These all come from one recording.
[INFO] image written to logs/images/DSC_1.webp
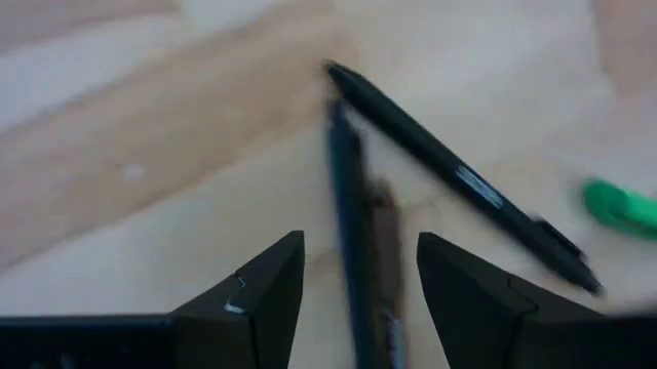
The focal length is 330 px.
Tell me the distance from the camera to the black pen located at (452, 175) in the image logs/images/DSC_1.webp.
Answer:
Approximately 124 mm.
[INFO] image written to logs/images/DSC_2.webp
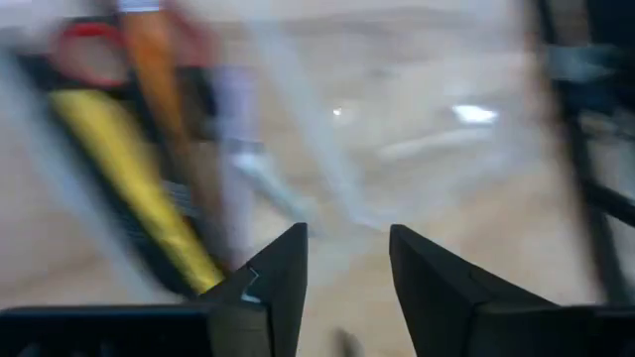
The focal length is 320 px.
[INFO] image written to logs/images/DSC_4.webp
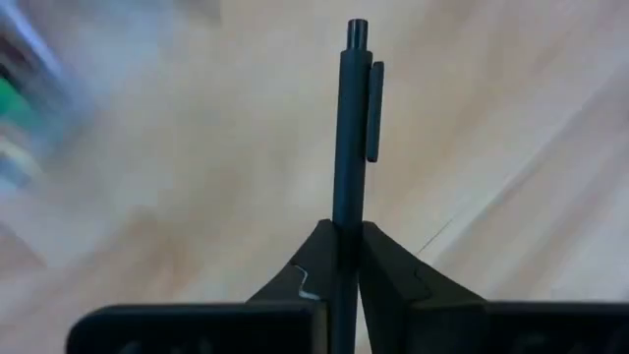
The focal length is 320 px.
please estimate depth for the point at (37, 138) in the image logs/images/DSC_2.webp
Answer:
Approximately 150 mm.
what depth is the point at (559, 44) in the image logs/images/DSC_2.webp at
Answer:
Approximately 451 mm.
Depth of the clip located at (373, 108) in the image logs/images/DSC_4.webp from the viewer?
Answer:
Approximately 90 mm.
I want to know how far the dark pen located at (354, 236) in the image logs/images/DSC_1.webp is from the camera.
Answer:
Approximately 124 mm.
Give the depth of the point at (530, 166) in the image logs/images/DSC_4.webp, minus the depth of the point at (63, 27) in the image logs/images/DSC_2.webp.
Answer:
39 mm.
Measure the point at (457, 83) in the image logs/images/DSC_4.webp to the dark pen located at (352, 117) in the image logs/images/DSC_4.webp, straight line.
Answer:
Approximately 121 mm.
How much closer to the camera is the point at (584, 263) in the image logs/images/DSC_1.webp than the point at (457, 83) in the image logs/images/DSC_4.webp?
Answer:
44 mm.
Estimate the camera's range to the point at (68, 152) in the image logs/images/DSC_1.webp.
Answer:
Approximately 111 mm.
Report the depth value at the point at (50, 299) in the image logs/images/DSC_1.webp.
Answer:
Approximately 117 mm.
